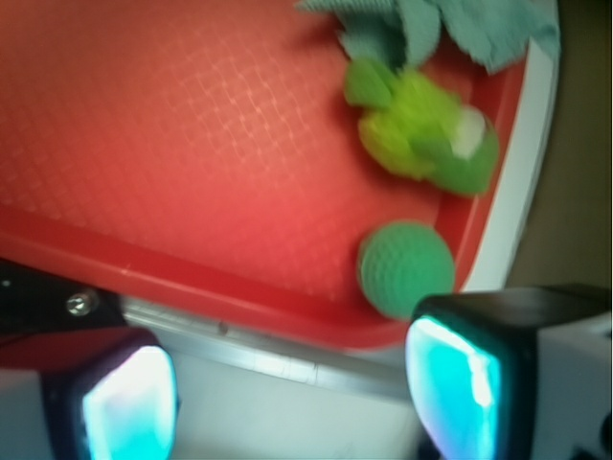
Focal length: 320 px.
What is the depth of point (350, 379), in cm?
16.4
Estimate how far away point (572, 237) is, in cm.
14.5
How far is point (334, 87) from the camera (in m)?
0.146
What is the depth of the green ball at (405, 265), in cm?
13.3
